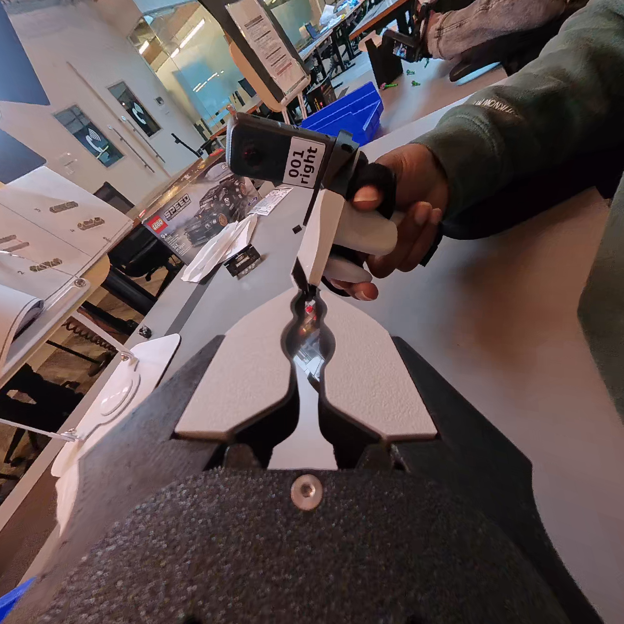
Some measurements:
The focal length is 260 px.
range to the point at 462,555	0.042 meters
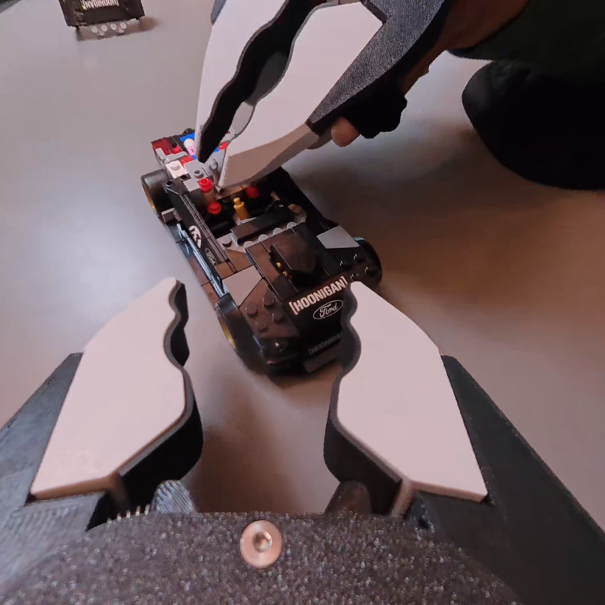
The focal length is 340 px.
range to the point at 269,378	0.158 meters
